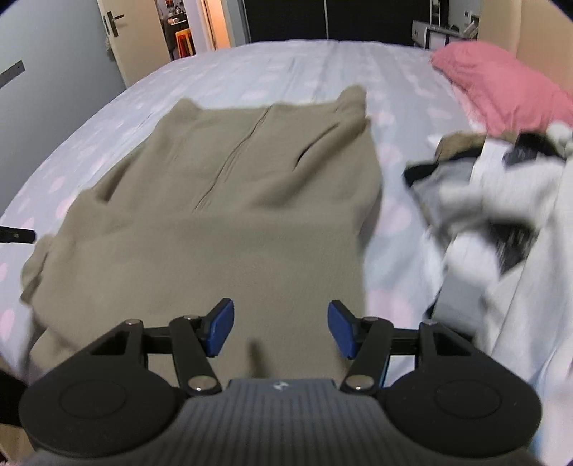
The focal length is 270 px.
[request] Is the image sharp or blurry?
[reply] Somewhat blurry
[request] is the spot at pixel (502, 288) nearer to camera compared to the point at (186, 28)
Write 1 for yes and 0 for no.
[reply] 1
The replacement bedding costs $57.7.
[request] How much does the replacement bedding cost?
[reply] The replacement bedding costs $57.7.
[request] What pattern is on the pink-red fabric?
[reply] Small light specks
[request] What depth would a depth sensor at the camera report for the spot at pixel (427, 288), in centimeters? Answer in a sentence.
[reply] The spot at pixel (427, 288) appears at a camera distance of 28.0 centimeters.
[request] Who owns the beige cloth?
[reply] Can't tell from the photo
[request] Is the spot at pixel (315, 24) nearer to the camera than the spot at pixel (404, 231), or the other way round? Answer in a sentence.
[reply] Between the spot at pixel (404, 231) and the spot at pixel (315, 24), the one closer to the camera is the spot at pixel (404, 231).
